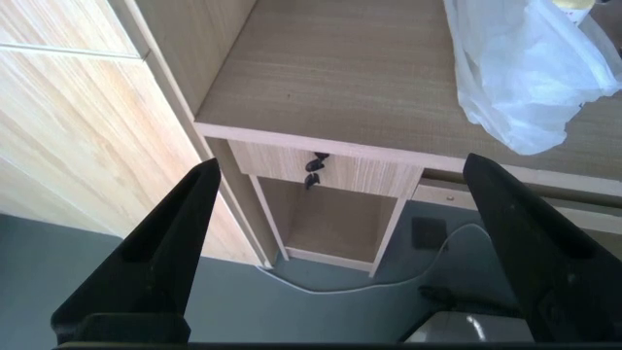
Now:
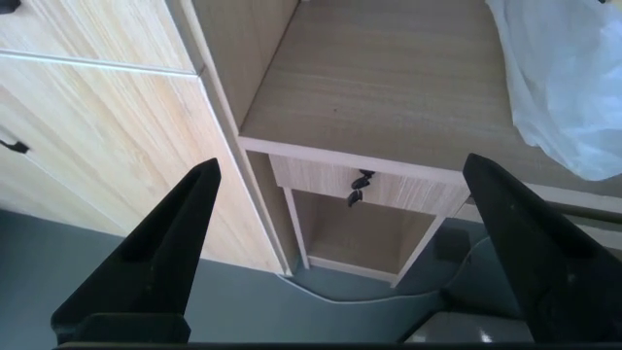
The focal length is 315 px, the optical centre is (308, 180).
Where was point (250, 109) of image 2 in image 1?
[207, 95]
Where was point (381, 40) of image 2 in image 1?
[338, 28]
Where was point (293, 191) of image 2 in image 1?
[259, 178]
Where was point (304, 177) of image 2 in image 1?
[265, 162]
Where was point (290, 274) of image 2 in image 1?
[269, 266]
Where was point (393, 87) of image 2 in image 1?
[346, 73]
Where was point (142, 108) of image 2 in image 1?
[96, 95]
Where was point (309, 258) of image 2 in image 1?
[287, 249]
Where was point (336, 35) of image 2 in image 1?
[295, 24]
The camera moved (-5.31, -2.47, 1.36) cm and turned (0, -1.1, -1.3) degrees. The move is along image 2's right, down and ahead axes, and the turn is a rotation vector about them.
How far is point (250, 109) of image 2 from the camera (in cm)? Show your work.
Same point in image 1: (207, 95)
Lens distortion: small
Corrected for the turn = (207, 95) rotated by (0, 1.1, 1.3) degrees = (216, 93)
Parallax in x = 216 - 250 = -34 px
Pixels from centre = 216 - 308 = -92 px
Depth = (focal length × move right - pixels from centre × move ahead) / parallax = (315 × (-5.31) - (-92) × 1.36) / (-34) = (-1672.65 - (-125.12)) / (-34) = -1547.53 / (-34) = 45.5 cm
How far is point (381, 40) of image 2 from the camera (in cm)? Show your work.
Same point in image 1: (338, 28)
Lens distortion: small
Corrected for the turn = (338, 28) rotated by (0, 1.1, 1.3) degrees = (348, 28)
Parallax in x = 348 - 381 = -33 px
Pixels from centre = 348 - 308 = 40 px
Depth = (focal length × move right - pixels from centre × move ahead) / parallax = (315 × (-5.31) - 40 × 1.36) / (-33) = (-1672.65 - 54.4) / (-33) = -1727.05 / (-33) = 52.3 cm
